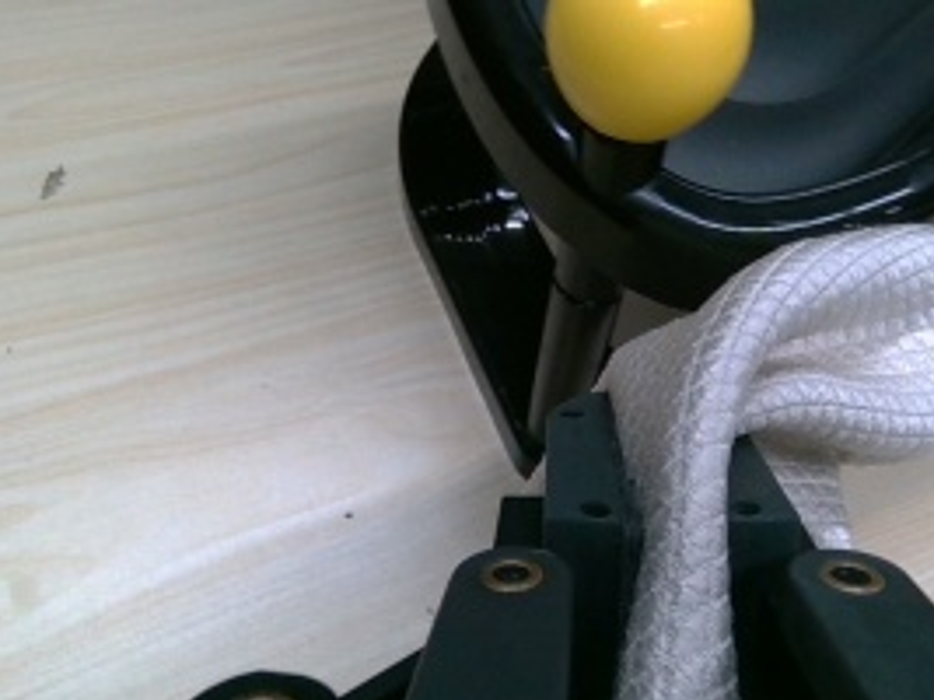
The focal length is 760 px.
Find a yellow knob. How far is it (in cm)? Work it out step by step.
Position in the image: (645, 54)
Edge pixels: (554, 71), (739, 71)
Apparent span = 739 - 554 = 185 px
Physical span ≈ 2.6 cm
Depth = focal length × physical span / apparent span = 760 × 2.6 / 185 = 10.7 cm
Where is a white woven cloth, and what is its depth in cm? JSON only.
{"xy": [865, 341], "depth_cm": 11.5}
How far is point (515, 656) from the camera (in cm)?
6.3
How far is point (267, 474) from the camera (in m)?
0.217
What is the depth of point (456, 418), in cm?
23.4
